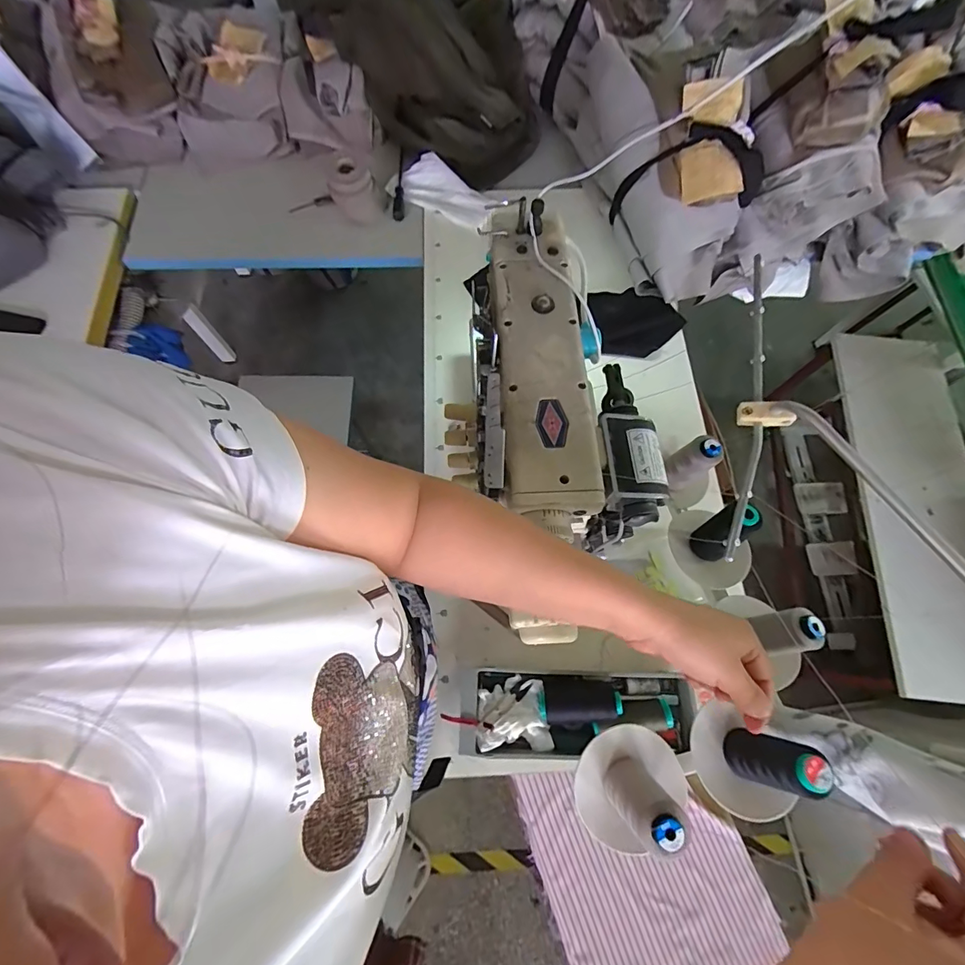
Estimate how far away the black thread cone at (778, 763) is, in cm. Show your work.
Edges: (722, 745), (835, 781)
Physical span ~ 11.9 cm
Apparent span = sqrt((835 - 722)**2 + (781 - 745)**2) = 119 px
Focal length ~ 440 px
Distance from the camera = focal length * physical span / apparent span = 440 * 11.9 / 119 = 44.0 cm
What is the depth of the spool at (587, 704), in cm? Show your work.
Edges: (541, 702), (622, 702)
Physical span ~ 11.8 cm
Apparent span = 622 - 541 = 81 px
Distance from the camera = focal length * physical span / apparent span = 440 * 11.8 / 81 = 64.1 cm
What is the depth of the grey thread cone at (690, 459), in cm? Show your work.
Edges: (667, 479), (721, 444)
Physical span ~ 9.8 cm
Apparent span = sqrt((721 - 667)**2 + (479 - 444)**2) = 64 px
Distance from the camera = focal length * physical span / apparent span = 440 * 9.8 / 64 = 67.4 cm
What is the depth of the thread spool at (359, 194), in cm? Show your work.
Edges: (336, 159), (376, 221)
Physical span ~ 16.0 cm
Apparent span = sqrt((376 - 336)**2 + (221 - 159)**2) = 74 px
Distance from the camera = focal length * physical span / apparent span = 440 * 16.0 / 74 = 95.1 cm
